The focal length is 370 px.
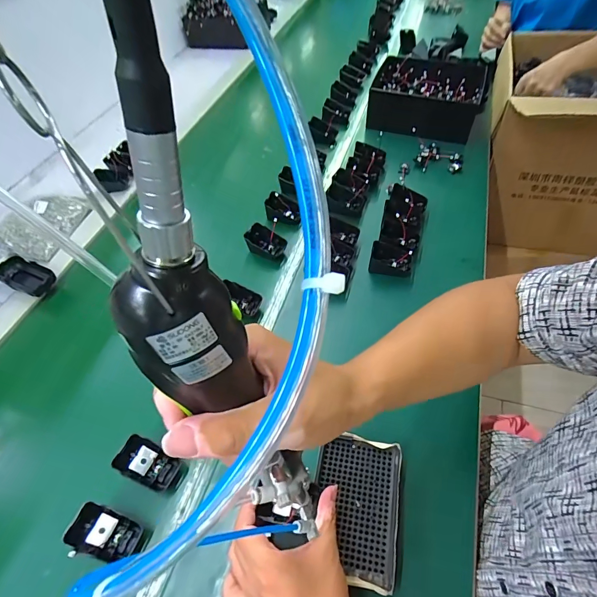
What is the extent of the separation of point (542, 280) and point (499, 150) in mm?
663

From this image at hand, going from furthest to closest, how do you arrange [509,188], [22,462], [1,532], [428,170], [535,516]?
[509,188]
[428,170]
[22,462]
[1,532]
[535,516]

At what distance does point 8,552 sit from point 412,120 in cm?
98.6

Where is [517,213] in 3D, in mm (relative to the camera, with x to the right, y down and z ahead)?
(578, -219, 958)

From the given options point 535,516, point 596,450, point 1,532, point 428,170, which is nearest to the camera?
point 596,450

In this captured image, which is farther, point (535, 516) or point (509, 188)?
point (509, 188)

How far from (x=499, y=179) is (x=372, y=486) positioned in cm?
82.7

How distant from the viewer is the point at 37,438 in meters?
0.503

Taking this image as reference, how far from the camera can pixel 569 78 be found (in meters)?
0.889

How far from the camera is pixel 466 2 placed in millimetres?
1446

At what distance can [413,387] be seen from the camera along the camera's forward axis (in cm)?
28.2

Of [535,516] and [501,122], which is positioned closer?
[535,516]

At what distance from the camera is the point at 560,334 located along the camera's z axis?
30.1 centimetres

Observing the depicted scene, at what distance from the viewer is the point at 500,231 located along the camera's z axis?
1.014 m

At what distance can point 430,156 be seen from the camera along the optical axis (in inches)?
30.27

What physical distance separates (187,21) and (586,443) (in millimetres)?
1479

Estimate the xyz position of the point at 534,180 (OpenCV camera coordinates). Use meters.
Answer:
(0.571, -0.279, 0.882)

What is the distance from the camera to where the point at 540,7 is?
1019 mm

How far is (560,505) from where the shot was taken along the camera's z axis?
0.265m

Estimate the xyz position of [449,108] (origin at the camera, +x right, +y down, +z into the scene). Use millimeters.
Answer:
(325, -399, 795)

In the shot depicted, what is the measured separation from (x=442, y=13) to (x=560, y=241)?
970 millimetres

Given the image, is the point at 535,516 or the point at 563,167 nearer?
the point at 535,516

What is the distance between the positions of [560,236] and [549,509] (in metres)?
0.924
